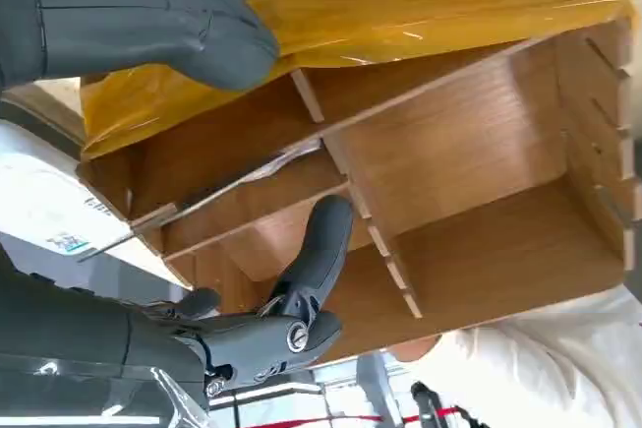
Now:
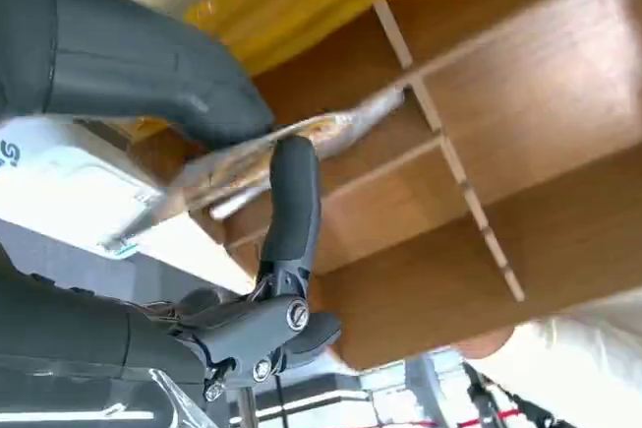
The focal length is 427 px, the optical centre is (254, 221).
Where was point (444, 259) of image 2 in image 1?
[362, 277]
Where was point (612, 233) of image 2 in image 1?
[496, 267]
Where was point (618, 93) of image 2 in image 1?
[507, 149]
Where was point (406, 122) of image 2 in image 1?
[319, 168]
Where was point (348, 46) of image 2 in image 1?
[276, 95]
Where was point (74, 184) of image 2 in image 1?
[27, 187]
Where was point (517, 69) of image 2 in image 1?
[426, 122]
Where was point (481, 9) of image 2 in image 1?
[381, 82]
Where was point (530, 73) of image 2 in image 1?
[437, 126]
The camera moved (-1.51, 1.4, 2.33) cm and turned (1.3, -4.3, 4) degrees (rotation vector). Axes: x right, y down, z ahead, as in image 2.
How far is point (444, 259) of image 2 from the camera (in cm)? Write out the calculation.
Same point in image 1: (362, 277)
Lens distortion: small
Corrected for the turn = (362, 277) rotated by (-1.3, 4.3, -4) degrees = (401, 279)
Parallax in x = 401 - 444 = -43 px
Pixels from centre = 401 - 254 = 147 px
Depth = (focal length * move right - pixels from centre * move ahead) / parallax = (427 * (-1.51) - 147 * 2.33) / (-43) = (-644.77 - 342.51) / (-43) = -987.28 / (-43) = 23.0 cm
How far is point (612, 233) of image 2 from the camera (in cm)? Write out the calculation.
Same point in image 1: (496, 267)
Lens distortion: small
Corrected for the turn = (496, 267) rotated by (-1.3, 4.3, -4) degrees = (544, 260)
Parallax in x = 544 - 612 = -68 px
Pixels from centre = 544 - 254 = 290 px
Depth = (focal length * move right - pixels from centre * move ahead) / parallax = (427 * (-1.51) - 290 * 2.33) / (-68) = (-644.77 - 675.7) / (-68) = -1320.47 / (-68) = 19.4 cm
